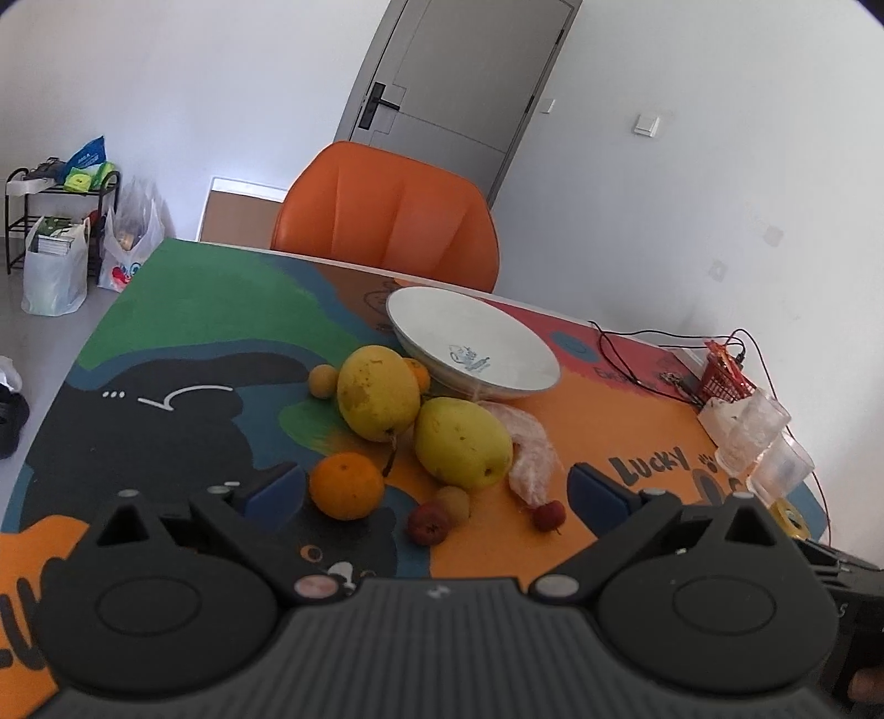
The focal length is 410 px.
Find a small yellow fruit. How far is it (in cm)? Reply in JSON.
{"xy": [324, 380], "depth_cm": 31.3}
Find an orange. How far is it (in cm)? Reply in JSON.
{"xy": [347, 485], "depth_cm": 22.0}
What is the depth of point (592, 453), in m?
0.40
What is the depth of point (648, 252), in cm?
114.6
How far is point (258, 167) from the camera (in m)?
1.59
